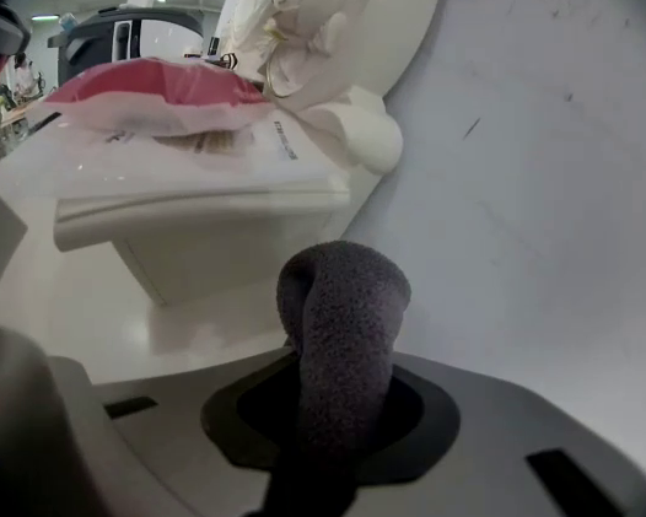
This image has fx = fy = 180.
Prompt: Camera-to-dark grey cloth at (340, 308) range, in centimetres? A rough figure will do.
Response: The dark grey cloth at (340, 308) sits 7 cm from the camera.

Prompt: Camera-to-raised shelf at (200, 202) range, in centimetres? A rough figure will do.
Response: The raised shelf at (200, 202) sits 6 cm from the camera.

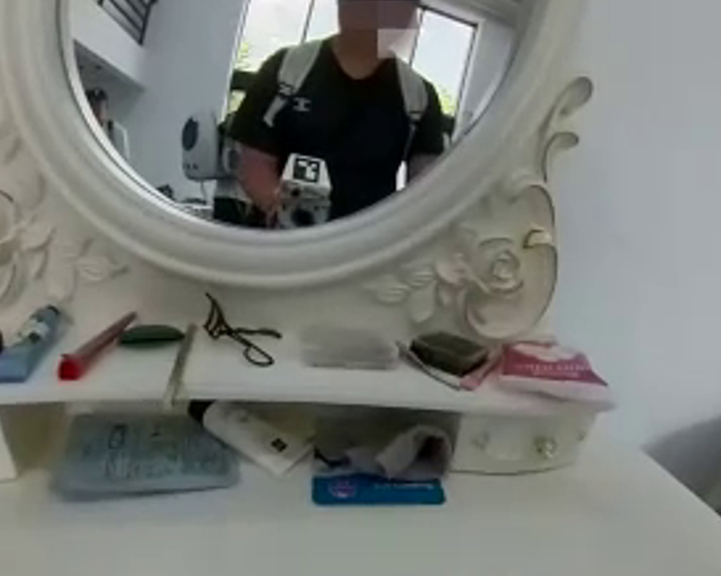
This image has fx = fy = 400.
Prompt: Camera-to-spot at pixel (632, 505) range, in centimetres? A rough figure will do.
Response: The spot at pixel (632, 505) sits 30 cm from the camera.

Prompt: Camera-to-spot at pixel (471, 421) range, in centimetres? A rough figure will do.
Response: The spot at pixel (471, 421) sits 33 cm from the camera.

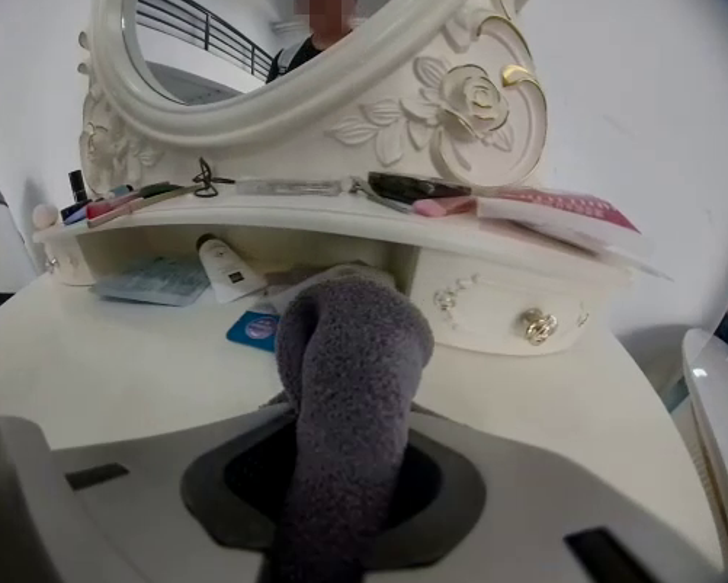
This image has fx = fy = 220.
Prompt: Camera-to-spot at pixel (394, 401) range, in centimetres? A rough figure will do.
Response: The spot at pixel (394, 401) sits 6 cm from the camera.

Prompt: Camera-to-dark grey cloth at (352, 365) range, in centimetres? A rough figure will do.
Response: The dark grey cloth at (352, 365) sits 7 cm from the camera.

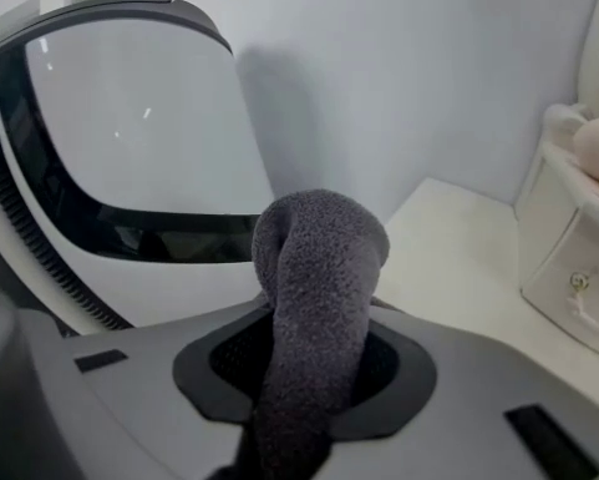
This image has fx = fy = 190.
Prompt: Camera-to-cloth at (316, 259) range, in centimetres? A rough figure will do.
Response: The cloth at (316, 259) sits 7 cm from the camera.

Prompt: Camera-to-spot at pixel (304, 235) range, in centimetres? A rough figure will do.
Response: The spot at pixel (304, 235) sits 7 cm from the camera.

